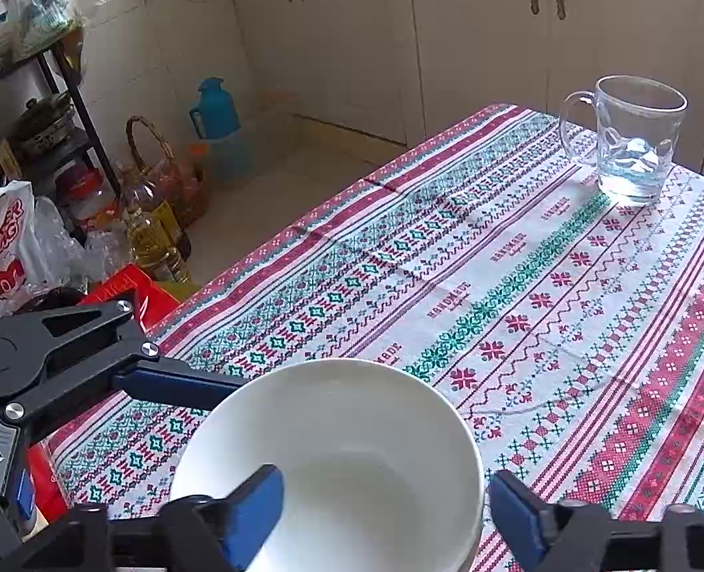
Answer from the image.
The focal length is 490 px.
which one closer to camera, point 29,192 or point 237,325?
point 237,325
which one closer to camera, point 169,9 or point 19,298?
point 19,298
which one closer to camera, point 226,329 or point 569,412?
point 569,412
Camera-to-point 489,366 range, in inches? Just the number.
11.5
